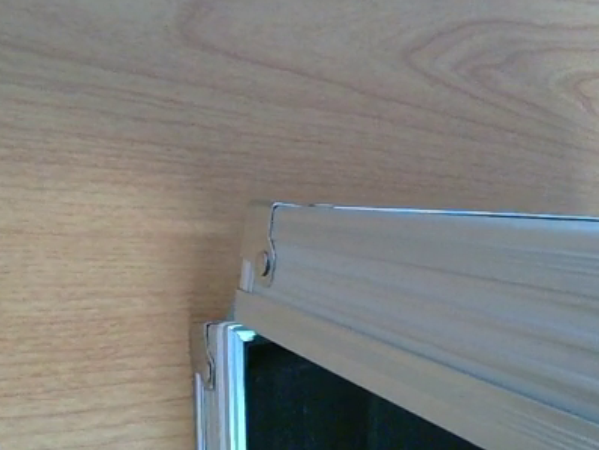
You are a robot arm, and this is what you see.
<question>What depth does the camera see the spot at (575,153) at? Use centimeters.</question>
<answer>28</answer>
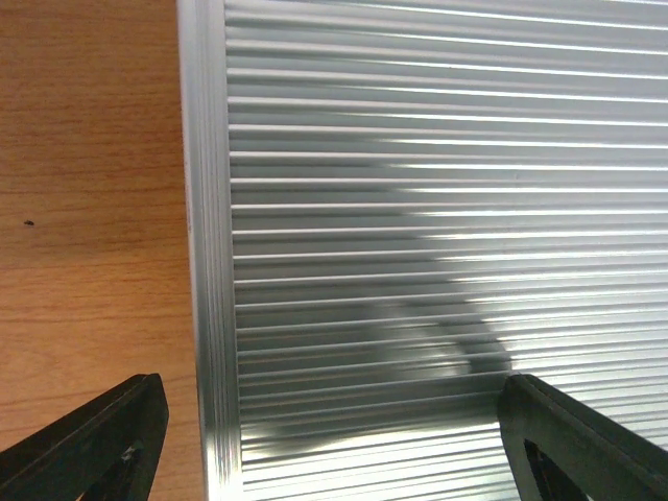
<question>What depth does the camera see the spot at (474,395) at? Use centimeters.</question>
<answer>10</answer>
